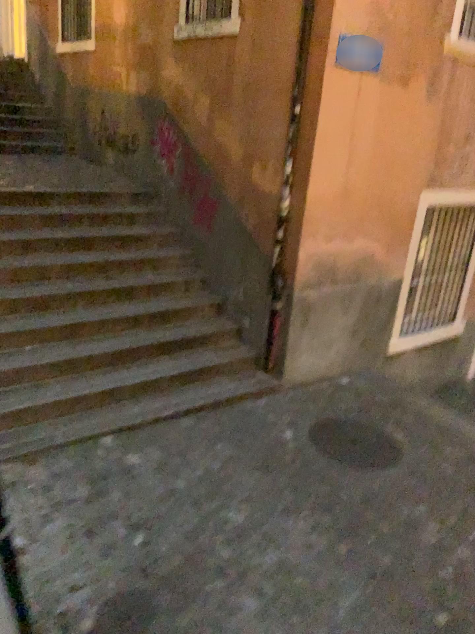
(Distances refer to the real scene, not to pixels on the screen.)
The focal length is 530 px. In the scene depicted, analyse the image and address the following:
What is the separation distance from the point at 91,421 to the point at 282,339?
1.83 meters

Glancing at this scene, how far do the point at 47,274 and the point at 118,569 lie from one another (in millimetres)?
2937

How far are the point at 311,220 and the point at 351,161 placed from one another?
2.03 feet

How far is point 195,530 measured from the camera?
3031 mm

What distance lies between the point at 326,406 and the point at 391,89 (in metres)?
2.79

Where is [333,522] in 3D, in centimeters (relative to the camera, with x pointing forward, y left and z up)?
(323, -59, -129)

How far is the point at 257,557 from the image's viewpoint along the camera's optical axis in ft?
9.50

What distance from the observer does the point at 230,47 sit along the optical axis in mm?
4758

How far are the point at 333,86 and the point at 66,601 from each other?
384 centimetres

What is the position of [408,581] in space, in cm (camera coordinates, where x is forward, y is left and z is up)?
(288, -93, -147)

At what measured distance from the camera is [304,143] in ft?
13.7

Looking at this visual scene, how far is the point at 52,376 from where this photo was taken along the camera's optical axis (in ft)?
13.5

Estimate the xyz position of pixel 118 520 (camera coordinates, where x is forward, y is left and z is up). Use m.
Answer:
(3.05, 0.67, -1.20)

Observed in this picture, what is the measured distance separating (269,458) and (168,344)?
153cm

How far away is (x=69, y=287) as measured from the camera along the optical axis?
4.74m

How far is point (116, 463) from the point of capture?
3559mm

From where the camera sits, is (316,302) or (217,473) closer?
(217,473)

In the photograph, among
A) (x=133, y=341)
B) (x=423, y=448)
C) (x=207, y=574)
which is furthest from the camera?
(x=133, y=341)

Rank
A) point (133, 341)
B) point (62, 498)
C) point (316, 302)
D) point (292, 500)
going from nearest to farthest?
point (62, 498), point (292, 500), point (133, 341), point (316, 302)

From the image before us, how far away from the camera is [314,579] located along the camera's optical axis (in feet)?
9.16

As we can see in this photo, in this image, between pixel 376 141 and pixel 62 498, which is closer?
pixel 62 498

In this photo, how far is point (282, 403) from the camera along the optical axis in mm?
4570
